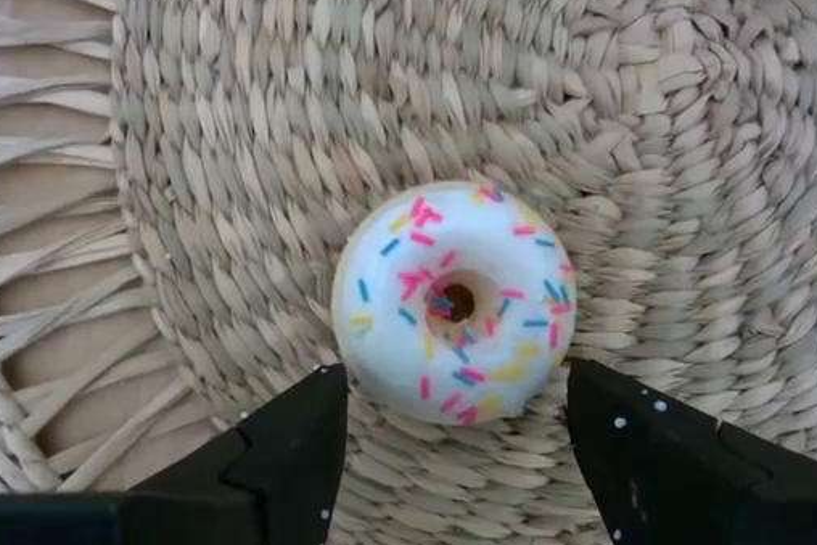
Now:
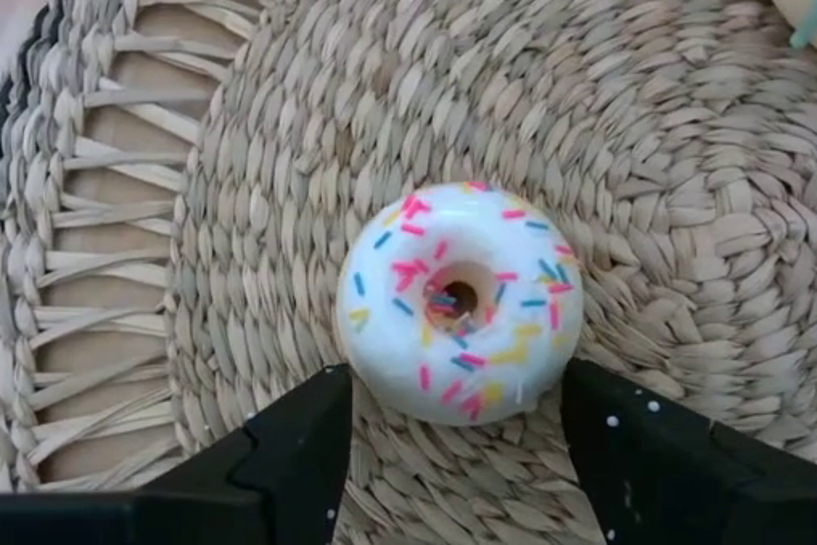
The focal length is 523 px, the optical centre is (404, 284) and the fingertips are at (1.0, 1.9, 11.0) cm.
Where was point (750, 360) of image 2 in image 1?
[678, 187]
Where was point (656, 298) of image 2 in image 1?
[602, 131]
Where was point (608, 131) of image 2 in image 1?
out of view
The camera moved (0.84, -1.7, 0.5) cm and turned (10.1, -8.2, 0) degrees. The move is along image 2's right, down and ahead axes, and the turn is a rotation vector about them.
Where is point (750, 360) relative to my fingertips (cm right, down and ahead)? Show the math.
In image 1: (678, 187)
Lens distortion: small
With the camera's turn undone = (678, 187) rotated by (-10.1, 8.2, 0) degrees = (776, 276)
Parallax in y = 276 − 360 = -84 px
Pixels from centre = 276 − 284 = -8 px
Depth = (focal length × move down − pixels from centre × move ahead) ÷ parallax = (523 × (-1.7) − (-8) × 0.5) ÷ (-84) = (-889.1 − (-4)) ÷ (-84) = -885.1 ÷ (-84) = 10.5 cm
Right of the camera = (x − centre x) × depth ÷ focal length = (750 − 404) × 10.5 ÷ 523 = 6.9 cm
Down from the camera = (y − centre y) × depth ÷ focal length = (360 − 284) × 10.5 ÷ 523 = 1.5 cm
Offset = (right, down, depth) − fingertips = (6.9, 1.5, 10.5) − (1.0, 1.9, 11.0) = (5.9, -0.4, -0.5) cm
Would the fingertips close on that exact spot? no
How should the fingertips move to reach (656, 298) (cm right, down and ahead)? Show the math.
In image 1: (602, 131)
Lens distortion: small
With the camera's turn undone = (602, 131) rotated by (-10.1, 8.2, 0) degrees = (684, 220)
Parallax in y = 220 − 298 = -78 px
Pixels from centre = 220 − 284 = -64 px
Depth = (focal length × move down − pixels from centre × move ahead) ÷ parallax = (523 × (-1.7) − (-64) × 0.5) ÷ (-78) = (-889.1 − (-32)) ÷ (-78) = -857.1 ÷ (-78) = 11.0 cm
Right of the camera = (x − centre x) × depth ÷ focal length = (656 − 404) × 11.0 ÷ 523 = 5.3 cm
Down from the camera = (y − centre y) × depth ÷ focal length = (298 − 284) × 11.0 ÷ 523 = 0.3 cm
Offset = (right, down, depth) − fingertips = (5.3, 0.3, 11.0) − (1.0, 1.9, 11.0) = (4.3, -1.6, 0.0) cm
Would the fingertips close on that exact spot? maybe
